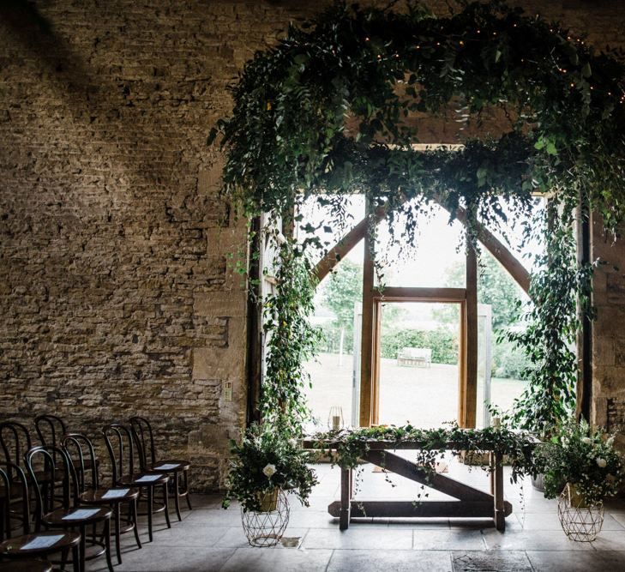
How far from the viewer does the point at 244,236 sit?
5809 millimetres

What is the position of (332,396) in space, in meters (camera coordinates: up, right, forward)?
(-1.39, 0.25, 7.22)

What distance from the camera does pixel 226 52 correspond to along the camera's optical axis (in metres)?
5.94

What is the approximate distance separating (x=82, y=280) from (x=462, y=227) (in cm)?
378

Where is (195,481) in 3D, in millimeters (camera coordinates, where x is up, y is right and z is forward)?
(-1931, -1160, 5695)

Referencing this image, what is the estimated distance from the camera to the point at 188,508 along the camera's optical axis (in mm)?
5203

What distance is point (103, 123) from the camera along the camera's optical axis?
5.91 meters

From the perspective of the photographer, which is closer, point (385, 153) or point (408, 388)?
point (385, 153)

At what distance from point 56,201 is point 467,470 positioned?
17.5 feet

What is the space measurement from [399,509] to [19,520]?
10.5 ft

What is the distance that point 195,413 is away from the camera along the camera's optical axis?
5730mm

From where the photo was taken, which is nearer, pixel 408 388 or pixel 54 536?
pixel 54 536

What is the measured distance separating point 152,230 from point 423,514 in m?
3.69

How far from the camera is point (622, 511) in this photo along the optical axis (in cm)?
518

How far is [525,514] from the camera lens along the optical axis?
508cm

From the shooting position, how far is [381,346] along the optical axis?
7012 mm

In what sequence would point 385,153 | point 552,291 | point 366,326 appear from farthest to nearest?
point 366,326, point 552,291, point 385,153

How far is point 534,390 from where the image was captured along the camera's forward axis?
231 inches

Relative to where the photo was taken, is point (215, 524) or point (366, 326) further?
point (366, 326)

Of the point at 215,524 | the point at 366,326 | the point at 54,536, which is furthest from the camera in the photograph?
the point at 366,326

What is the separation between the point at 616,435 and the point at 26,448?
5.81 meters

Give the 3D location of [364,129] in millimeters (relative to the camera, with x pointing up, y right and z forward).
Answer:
(929, 310, 3414)

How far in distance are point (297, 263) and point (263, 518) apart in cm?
236
